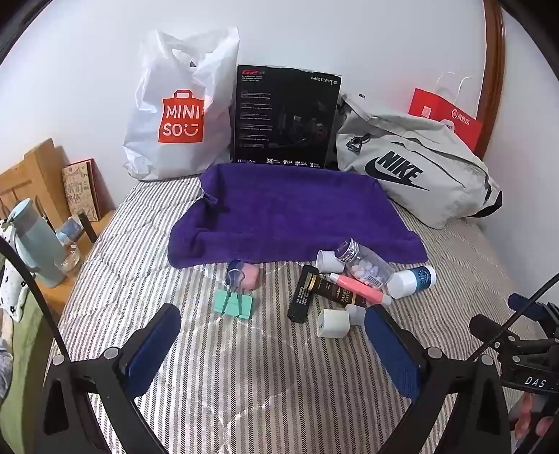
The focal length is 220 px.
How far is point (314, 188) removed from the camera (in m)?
0.435

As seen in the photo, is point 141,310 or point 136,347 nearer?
point 136,347

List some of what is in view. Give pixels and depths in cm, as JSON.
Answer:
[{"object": "purple towel", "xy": [291, 212], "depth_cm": 36.8}]

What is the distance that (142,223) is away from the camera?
32.4 cm

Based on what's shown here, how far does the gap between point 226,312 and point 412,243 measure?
281mm

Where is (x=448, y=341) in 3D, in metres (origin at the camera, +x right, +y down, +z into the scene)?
(0.235, 0.150, 0.205)

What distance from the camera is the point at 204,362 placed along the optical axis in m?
0.180

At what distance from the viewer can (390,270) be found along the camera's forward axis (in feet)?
0.839

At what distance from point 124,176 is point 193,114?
40.3 cm

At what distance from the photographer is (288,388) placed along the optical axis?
0.169 meters

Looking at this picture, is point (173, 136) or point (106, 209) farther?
point (106, 209)

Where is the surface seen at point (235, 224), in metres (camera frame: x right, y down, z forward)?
(-0.068, -0.004, 0.335)

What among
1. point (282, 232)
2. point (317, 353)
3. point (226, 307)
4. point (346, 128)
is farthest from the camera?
point (346, 128)

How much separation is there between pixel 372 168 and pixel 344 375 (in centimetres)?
39.8

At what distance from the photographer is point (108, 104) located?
0.411 meters

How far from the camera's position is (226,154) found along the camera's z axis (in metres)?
0.465

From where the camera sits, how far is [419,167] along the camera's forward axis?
1.207 feet

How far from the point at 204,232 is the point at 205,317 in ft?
0.341
